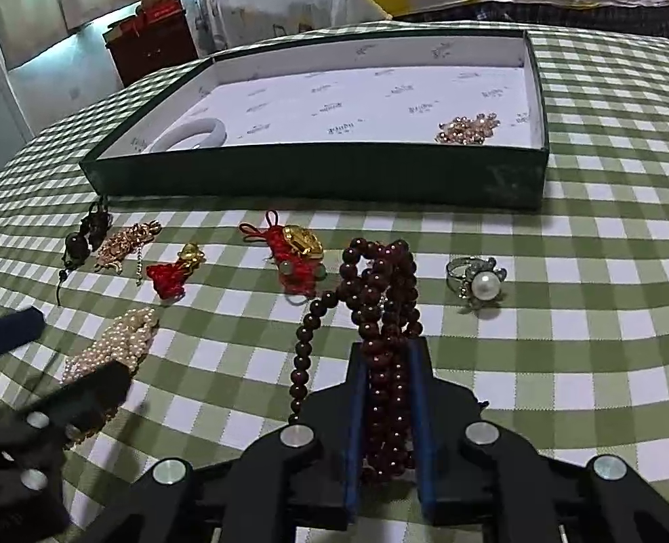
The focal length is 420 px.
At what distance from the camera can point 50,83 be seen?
1938mm

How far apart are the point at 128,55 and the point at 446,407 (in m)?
2.36

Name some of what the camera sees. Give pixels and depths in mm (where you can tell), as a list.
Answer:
- green tray (331,177): 213 mm
- dark red bead necklace (383,302)
- wooden nightstand (150,45): 1812 mm
- white bangle (190,133)
- pearl ring (478,286)
- gold brooch (468,126): 219 mm

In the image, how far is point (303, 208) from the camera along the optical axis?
0.23 m

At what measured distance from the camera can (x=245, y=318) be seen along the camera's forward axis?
0.591 ft

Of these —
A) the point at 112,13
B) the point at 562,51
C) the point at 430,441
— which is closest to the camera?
the point at 430,441

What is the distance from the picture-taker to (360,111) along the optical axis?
295 mm

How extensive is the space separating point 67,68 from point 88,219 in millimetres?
2529

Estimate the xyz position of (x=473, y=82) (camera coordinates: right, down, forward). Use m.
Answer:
(0.109, -0.152, 0.296)

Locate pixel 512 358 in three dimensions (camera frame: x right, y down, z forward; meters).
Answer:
(0.063, 0.032, 0.137)

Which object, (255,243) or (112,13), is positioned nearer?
(255,243)

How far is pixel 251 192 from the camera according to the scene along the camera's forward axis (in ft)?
0.80

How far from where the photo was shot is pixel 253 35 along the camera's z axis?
3.665 ft

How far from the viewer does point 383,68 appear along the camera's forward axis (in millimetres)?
350

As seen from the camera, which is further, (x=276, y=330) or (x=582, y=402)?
(x=276, y=330)

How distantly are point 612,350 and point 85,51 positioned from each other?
2.79m

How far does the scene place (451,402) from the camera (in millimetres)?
82

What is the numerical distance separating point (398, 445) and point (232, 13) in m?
1.60
